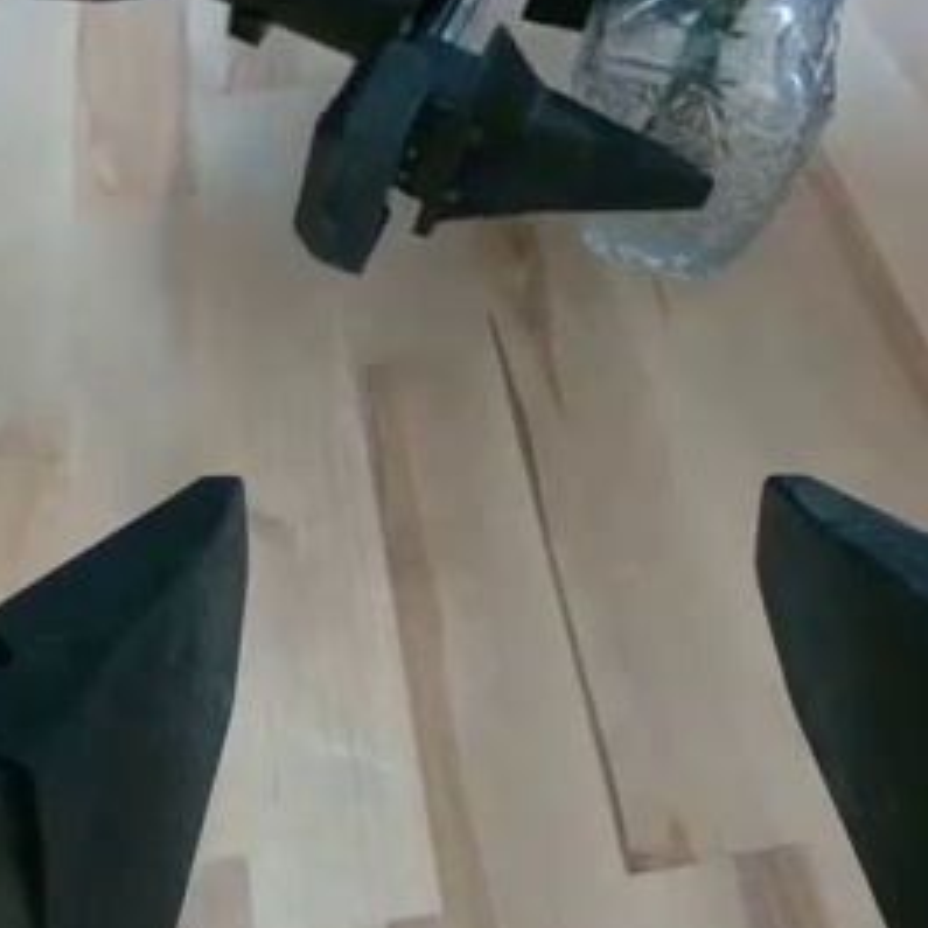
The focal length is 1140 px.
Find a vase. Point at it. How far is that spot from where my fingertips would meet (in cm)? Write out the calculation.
Where the fingertips would meet: at (528, 536), depth ≈ 10.9 cm
Vase: at (712, 36), depth ≈ 28.6 cm
Forward = object depth - fingertip depth = 28.6 - 10.9 = 17.7 cm
Right of the fingertips ≈ 6.4 cm
Down from the fingertips ≈ -9.6 cm
Total distance = √(forward² + right² + down²) = √(17.7² + 6.4² + (-9.6)²) = 21.1 cm
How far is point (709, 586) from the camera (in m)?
0.305
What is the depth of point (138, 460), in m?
0.331
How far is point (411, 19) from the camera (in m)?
0.300
